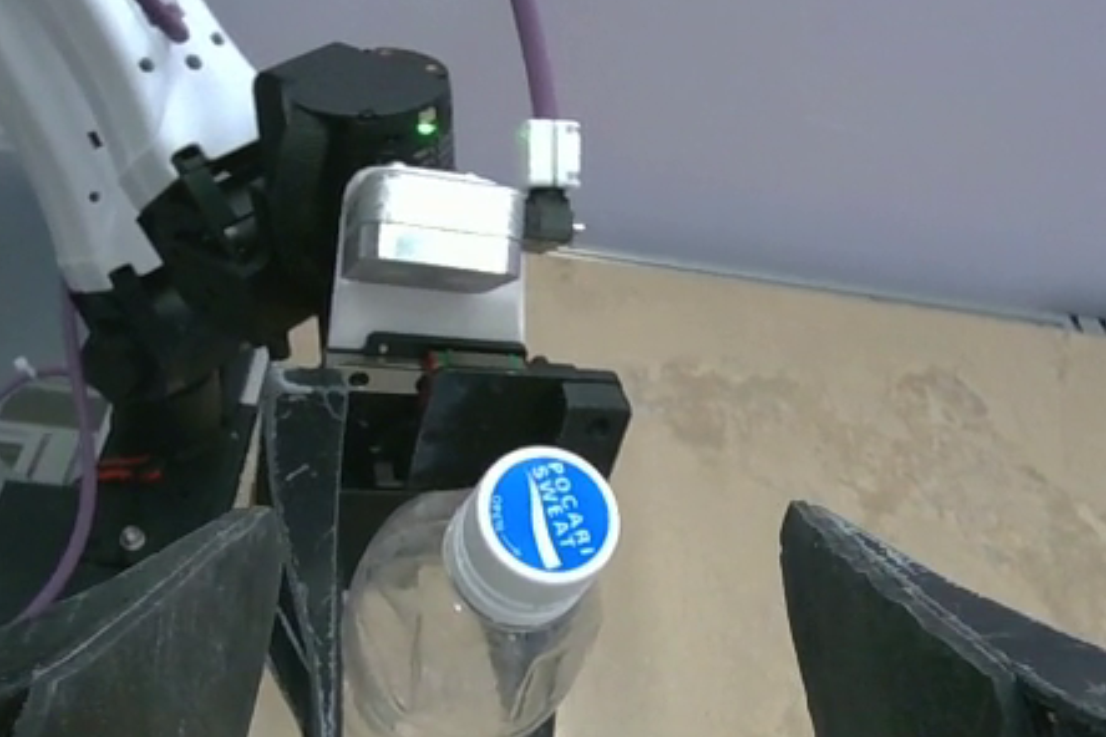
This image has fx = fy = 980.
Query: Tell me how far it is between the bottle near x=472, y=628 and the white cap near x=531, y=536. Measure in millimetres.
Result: ~36 mm
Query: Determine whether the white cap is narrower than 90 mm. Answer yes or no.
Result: yes
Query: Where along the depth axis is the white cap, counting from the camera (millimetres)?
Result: ~185 mm
